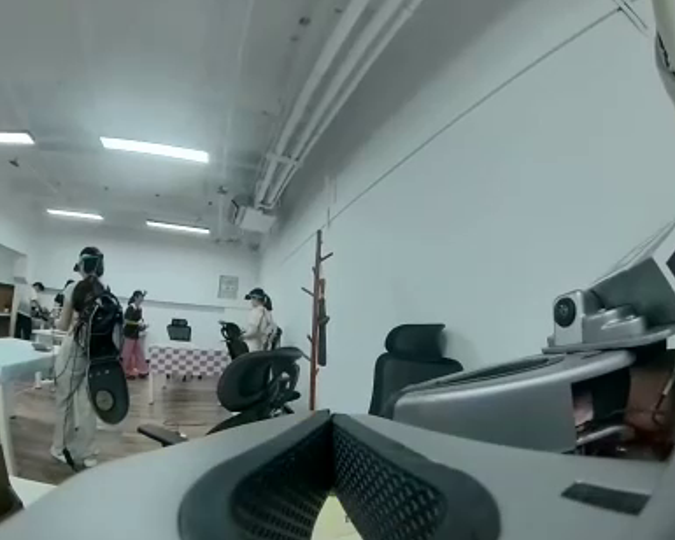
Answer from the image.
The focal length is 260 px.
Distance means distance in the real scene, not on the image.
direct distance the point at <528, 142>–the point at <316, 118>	65 in
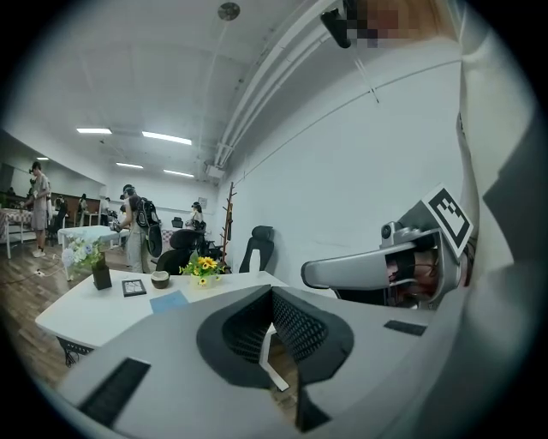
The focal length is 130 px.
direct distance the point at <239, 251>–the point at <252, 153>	77 in
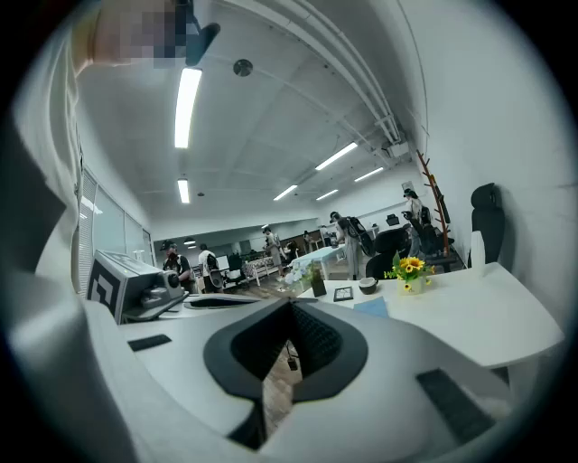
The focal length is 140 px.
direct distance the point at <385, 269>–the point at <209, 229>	193 in
